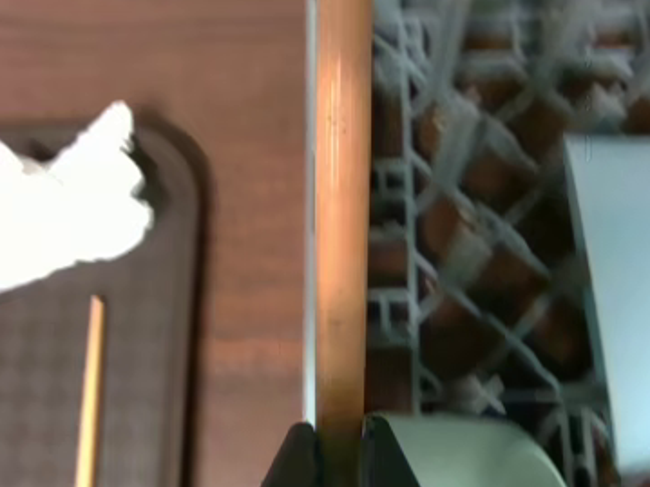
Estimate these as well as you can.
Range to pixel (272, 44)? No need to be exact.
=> 343 millimeters
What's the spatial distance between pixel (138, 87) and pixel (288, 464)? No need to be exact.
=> 305 millimeters
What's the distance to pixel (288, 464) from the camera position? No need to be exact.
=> 80 millimeters
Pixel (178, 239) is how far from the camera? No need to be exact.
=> 308 millimeters
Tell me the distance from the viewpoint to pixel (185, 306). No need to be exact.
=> 297 millimeters
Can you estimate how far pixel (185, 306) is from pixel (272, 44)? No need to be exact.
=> 159 millimeters
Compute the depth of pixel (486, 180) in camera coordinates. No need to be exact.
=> 302 millimeters
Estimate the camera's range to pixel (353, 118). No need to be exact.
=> 84 millimeters
